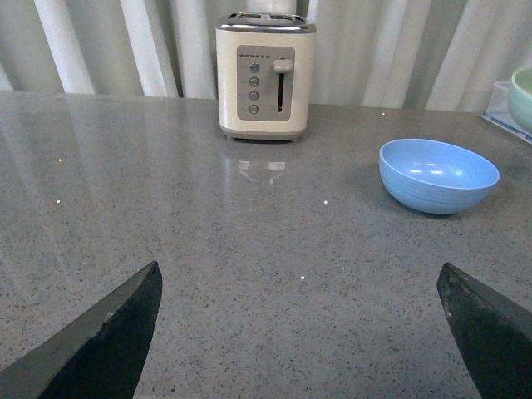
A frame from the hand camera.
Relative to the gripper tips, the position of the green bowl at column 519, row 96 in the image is higher.
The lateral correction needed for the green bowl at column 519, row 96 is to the right.
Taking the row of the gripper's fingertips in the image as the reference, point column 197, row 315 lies below it.
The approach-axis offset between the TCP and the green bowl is 33 centimetres.
